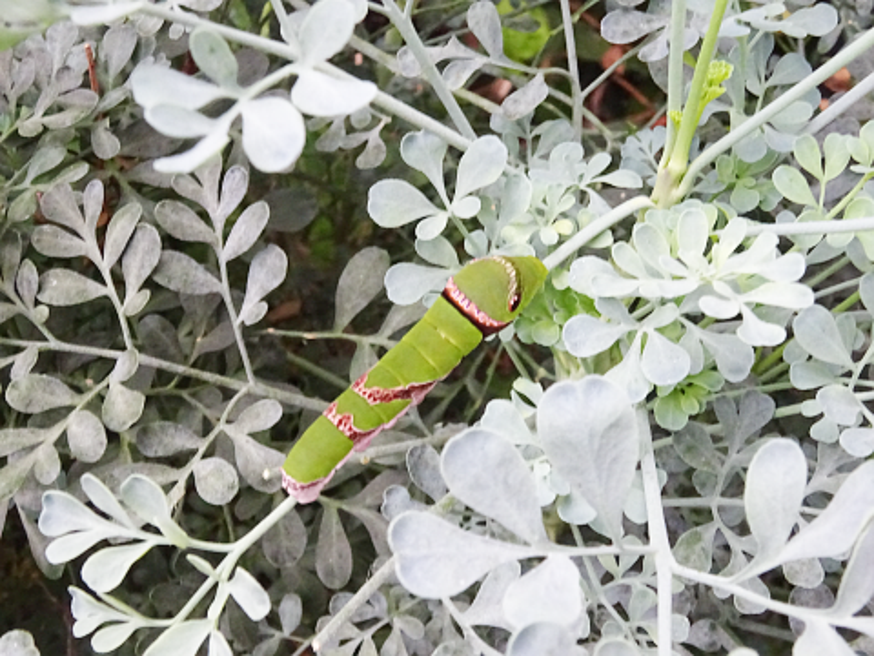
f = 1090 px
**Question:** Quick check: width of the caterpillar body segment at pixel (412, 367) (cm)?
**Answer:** Approximately 0.8 centimetres.

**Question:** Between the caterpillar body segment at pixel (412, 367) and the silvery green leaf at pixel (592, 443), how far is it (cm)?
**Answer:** Approximately 4.9 centimetres.

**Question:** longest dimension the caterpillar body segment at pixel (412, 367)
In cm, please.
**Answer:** Approximately 5.0 centimetres.

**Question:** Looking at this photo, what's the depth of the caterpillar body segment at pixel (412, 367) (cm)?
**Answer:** Approximately 15.8 centimetres.

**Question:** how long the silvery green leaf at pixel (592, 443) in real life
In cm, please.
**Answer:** Approximately 1.7 centimetres.

